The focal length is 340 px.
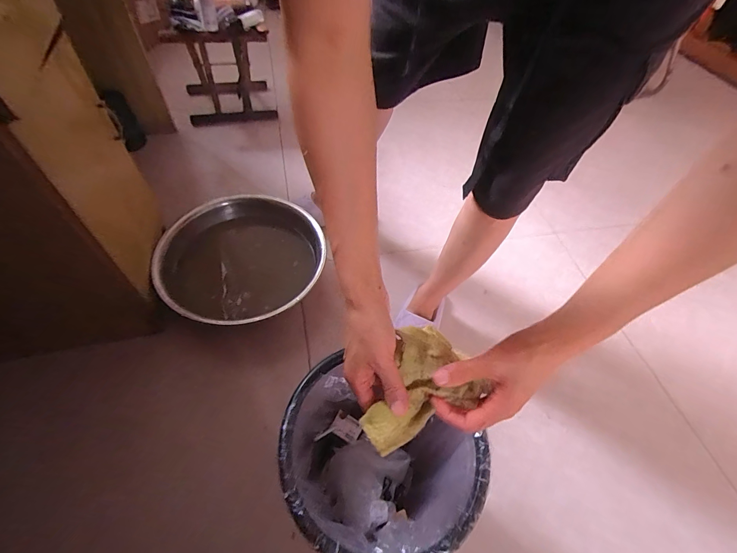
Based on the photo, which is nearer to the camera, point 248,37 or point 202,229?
point 202,229

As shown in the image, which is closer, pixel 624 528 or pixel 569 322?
pixel 569 322

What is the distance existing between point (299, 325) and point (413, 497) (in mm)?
425

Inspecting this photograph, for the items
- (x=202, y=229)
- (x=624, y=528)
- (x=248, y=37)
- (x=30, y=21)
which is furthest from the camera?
(x=248, y=37)

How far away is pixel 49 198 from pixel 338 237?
0.524m

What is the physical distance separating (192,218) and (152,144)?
19.50 inches

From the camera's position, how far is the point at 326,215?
1.020 feet

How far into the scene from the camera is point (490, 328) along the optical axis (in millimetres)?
860

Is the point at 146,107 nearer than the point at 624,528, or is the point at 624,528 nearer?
the point at 624,528

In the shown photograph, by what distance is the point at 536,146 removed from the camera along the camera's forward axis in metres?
0.433

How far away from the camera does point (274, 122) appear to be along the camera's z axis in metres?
1.236

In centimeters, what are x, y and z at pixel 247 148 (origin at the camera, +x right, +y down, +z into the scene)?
(-42.0, -44.3, 118.4)

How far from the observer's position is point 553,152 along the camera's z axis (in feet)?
1.410

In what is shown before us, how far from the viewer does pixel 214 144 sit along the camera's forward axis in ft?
3.780

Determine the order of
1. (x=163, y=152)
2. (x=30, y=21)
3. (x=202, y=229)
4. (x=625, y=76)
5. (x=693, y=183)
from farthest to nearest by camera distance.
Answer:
1. (x=163, y=152)
2. (x=202, y=229)
3. (x=30, y=21)
4. (x=625, y=76)
5. (x=693, y=183)

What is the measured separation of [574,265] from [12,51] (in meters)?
1.214

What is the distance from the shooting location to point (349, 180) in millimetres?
299

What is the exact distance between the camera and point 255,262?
2.759 feet

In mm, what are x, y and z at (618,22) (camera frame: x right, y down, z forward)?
(255, -260, 351)

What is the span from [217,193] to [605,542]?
1.278 meters

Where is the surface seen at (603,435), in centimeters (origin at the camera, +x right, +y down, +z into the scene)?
(50.5, 34.1, 73.7)

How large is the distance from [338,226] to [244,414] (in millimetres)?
551

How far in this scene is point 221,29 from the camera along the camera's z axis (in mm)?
1016
